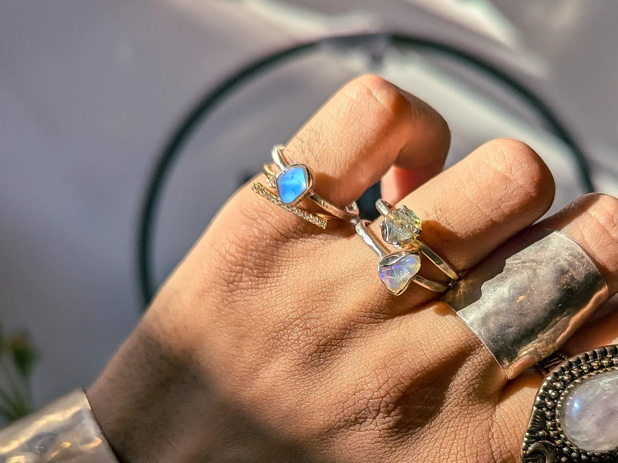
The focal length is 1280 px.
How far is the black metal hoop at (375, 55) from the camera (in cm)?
51.4
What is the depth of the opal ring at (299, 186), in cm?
26.1
